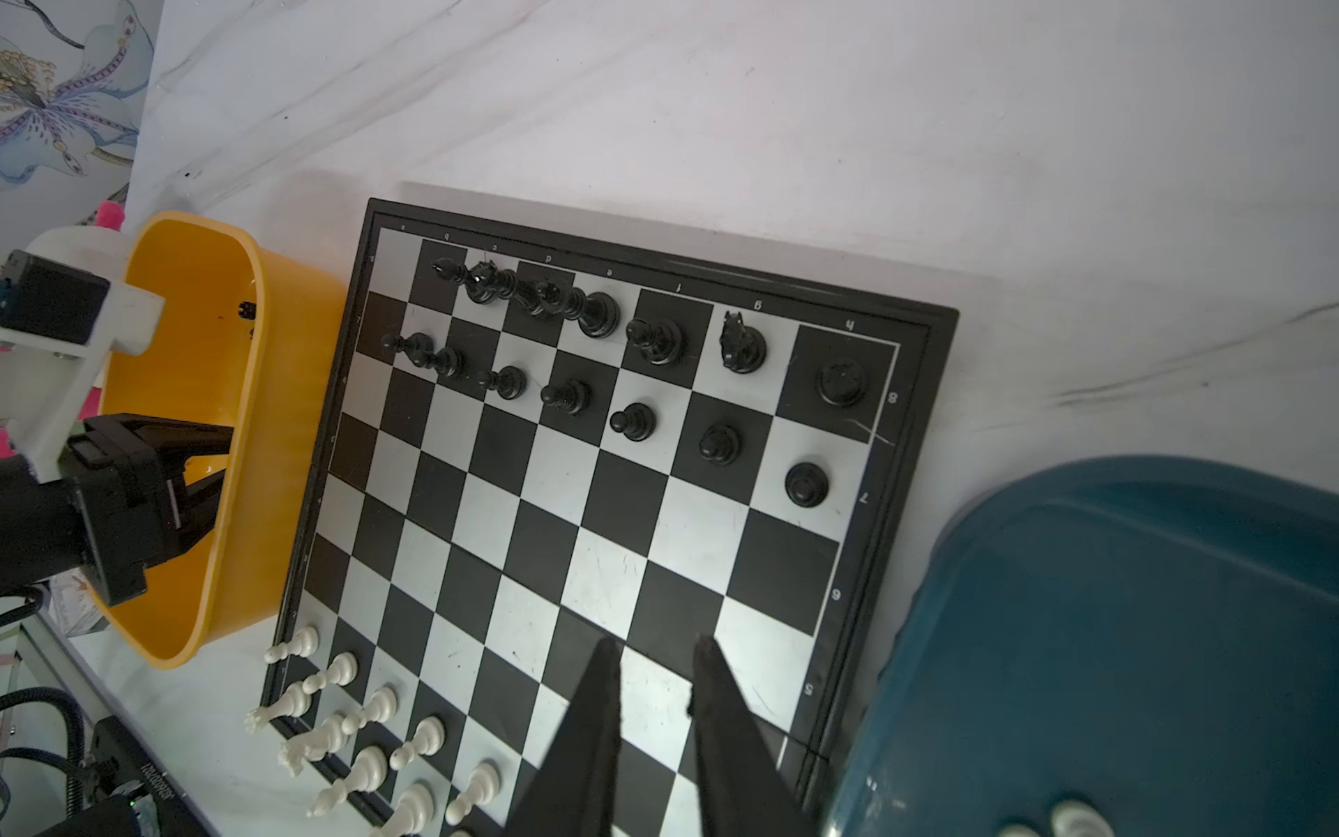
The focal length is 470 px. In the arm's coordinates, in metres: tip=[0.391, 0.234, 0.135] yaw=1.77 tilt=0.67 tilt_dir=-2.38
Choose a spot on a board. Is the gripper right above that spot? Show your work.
Board: pixel (504, 536)
Spot straight below the gripper: (745, 552)
Error right in the image ≈ -0.120 m
Error up in the image ≈ -0.002 m
Image right, in the arm's axes = (cos(yaw), sin(yaw)) = (cos(1.77), sin(1.77)) = (-0.198, 0.980)
Image up, in the arm's axes = (-sin(yaw), cos(yaw)) = (-0.980, -0.198)
Move = error right × image right + error up × image up = -0.120 × (-0.198, 0.980) + (-0.002) × (-0.980, -0.198) = (0.026, -0.117) m
New position = tip + move = (0.391, 0.234) + (0.026, -0.117) = (0.417, 0.117) m
Distance to move = √(0.026² + (-0.117)²) = 0.120 m
Lined up (within 0.02 m)? 0.120 ≥ 0.02, so no
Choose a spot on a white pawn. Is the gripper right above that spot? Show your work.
White pawn: pixel (429, 734)
Spot straight below the gripper: (745, 552)
Error right in the image ≈ -0.163 m
Error up in the image ≈ -0.098 m
Image right, in the arm's axes = (cos(yaw), sin(yaw)) = (cos(1.77), sin(1.77)) = (-0.198, 0.980)
Image up, in the arm's axes = (-sin(yaw), cos(yaw)) = (-0.980, -0.198)
Move = error right × image right + error up × image up = -0.163 × (-0.198, 0.980) + (-0.098) × (-0.980, -0.198) = (0.128, -0.140) m
New position = tip + move = (0.391, 0.234) + (0.128, -0.140) = (0.519, 0.094) m
Distance to move = √(0.128² + (-0.140)²) = 0.190 m
Lined up (within 0.02 m)? 0.190 ≥ 0.02, so no
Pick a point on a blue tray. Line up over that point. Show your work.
Blue tray: pixel (1113, 664)
Spot straight below the gripper: (745, 552)
Error right in the image ≈ 0.118 m
Error up in the image ≈ -0.028 m
Image right, in the arm's axes = (cos(yaw), sin(yaw)) = (cos(1.77), sin(1.77)) = (-0.198, 0.980)
Image up, in the arm's axes = (-sin(yaw), cos(yaw)) = (-0.980, -0.198)
Move = error right × image right + error up × image up = 0.118 × (-0.198, 0.980) + (-0.028) × (-0.980, -0.198) = (0.004, 0.121) m
New position = tip + move = (0.391, 0.234) + (0.004, 0.121) = (0.395, 0.355) m
Distance to move = √(0.004² + 0.121²) = 0.121 m
Lined up already (within 0.02 m)? 0.121 ≥ 0.02, so no
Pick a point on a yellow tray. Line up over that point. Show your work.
Yellow tray: pixel (216, 373)
Spot straight below the gripper: (745, 552)
Error right in the image ≈ -0.406 m
Error up in the image ≈ 0.090 m
Image right, in the arm's axes = (cos(yaw), sin(yaw)) = (cos(1.77), sin(1.77)) = (-0.198, 0.980)
Image up, in the arm's axes = (-sin(yaw), cos(yaw)) = (-0.980, -0.198)
Move = error right × image right + error up × image up = -0.406 × (-0.198, 0.980) + 0.090 × (-0.980, -0.198) = (-0.008, -0.416) m
New position = tip + move = (0.391, 0.234) + (-0.008, -0.416) = (0.383, -0.182) m
Distance to move = √((-0.008)² + (-0.416)²) = 0.416 m
Lined up already (within 0.02 m)? 0.416 ≥ 0.02, so no
